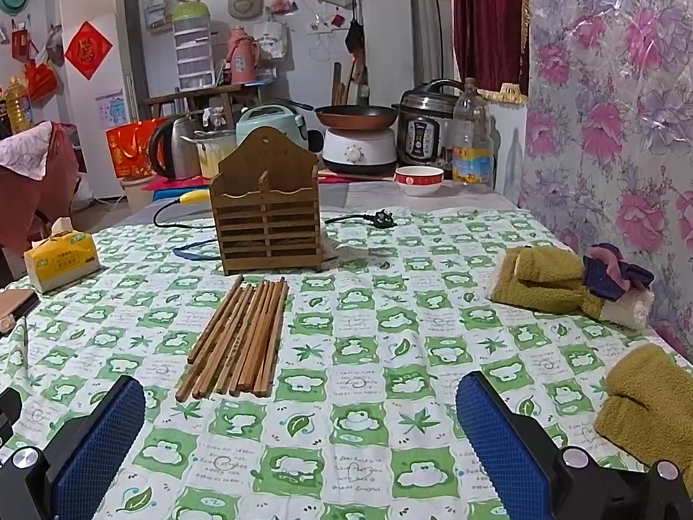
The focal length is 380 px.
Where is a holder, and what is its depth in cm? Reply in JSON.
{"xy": [266, 217], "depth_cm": 50.3}
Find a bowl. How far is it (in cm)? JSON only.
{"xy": [419, 181], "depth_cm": 84.4}
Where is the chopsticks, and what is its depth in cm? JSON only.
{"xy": [239, 338], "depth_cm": 38.4}
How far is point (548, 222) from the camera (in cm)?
71.4
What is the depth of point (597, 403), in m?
0.237
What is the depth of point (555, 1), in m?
0.466
